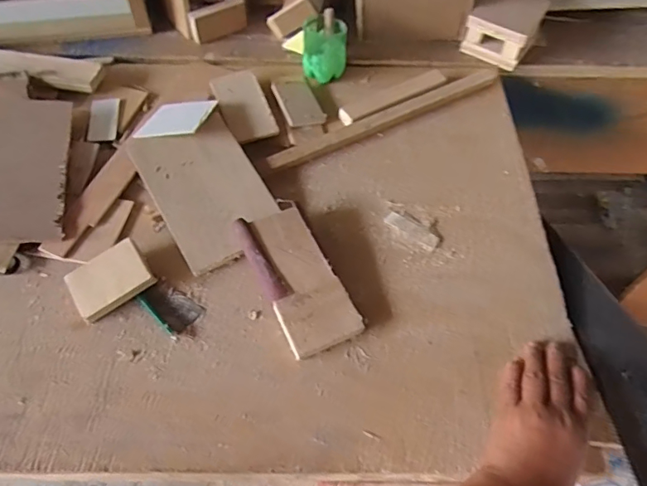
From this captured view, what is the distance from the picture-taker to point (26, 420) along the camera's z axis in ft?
1.40

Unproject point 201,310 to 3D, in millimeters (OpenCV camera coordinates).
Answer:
(-121, 67, 489)

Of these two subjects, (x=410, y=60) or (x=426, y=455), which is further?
(x=410, y=60)

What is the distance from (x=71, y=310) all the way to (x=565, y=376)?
1.527 ft

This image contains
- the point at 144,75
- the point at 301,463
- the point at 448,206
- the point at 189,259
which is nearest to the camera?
the point at 301,463

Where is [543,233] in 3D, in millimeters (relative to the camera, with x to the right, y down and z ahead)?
(244, -11, 548)

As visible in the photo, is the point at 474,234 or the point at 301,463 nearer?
the point at 301,463

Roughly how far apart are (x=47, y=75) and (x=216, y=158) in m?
0.26

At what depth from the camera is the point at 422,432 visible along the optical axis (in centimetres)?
43.3

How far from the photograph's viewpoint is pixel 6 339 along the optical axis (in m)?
0.47

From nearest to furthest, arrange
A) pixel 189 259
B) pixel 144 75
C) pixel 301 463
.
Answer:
pixel 301 463 → pixel 189 259 → pixel 144 75

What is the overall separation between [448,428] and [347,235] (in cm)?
21.6

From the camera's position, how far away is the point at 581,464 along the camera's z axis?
39.1 cm

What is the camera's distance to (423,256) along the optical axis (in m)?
0.53

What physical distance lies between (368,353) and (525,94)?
0.49 meters

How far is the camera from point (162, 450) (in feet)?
1.38

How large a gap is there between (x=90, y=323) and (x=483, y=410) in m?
0.38

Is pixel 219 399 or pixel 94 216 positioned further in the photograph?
pixel 94 216

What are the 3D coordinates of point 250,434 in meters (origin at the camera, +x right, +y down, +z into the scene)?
(-0.063, 0.164, 0.423)

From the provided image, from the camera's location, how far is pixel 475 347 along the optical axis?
0.48 meters

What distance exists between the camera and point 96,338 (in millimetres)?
469

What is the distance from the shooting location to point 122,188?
1.830 ft

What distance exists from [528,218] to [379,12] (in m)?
0.35
